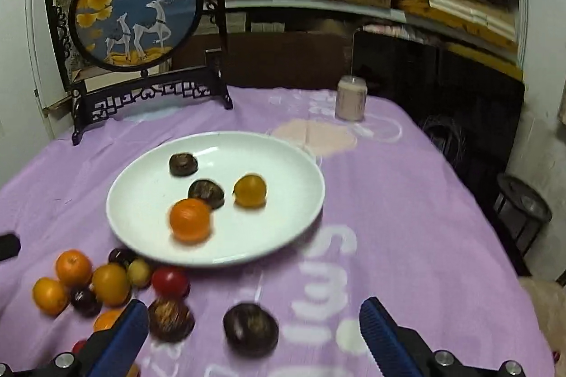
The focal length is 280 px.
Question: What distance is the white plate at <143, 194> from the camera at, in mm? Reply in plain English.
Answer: Along the camera's viewing axis, the white plate at <143, 194> is 338 mm out.

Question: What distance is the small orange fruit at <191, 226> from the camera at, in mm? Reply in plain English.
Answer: Along the camera's viewing axis, the small orange fruit at <191, 226> is 264 mm out.

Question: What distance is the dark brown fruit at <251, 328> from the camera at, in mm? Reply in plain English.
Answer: Along the camera's viewing axis, the dark brown fruit at <251, 328> is 187 mm out.

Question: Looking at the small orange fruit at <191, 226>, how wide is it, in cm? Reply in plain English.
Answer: In reality, the small orange fruit at <191, 226> is 4.1 cm wide.

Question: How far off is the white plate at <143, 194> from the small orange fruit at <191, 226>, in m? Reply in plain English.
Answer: The segment joining the small orange fruit at <191, 226> and the white plate at <143, 194> has a length of 0.119 m.

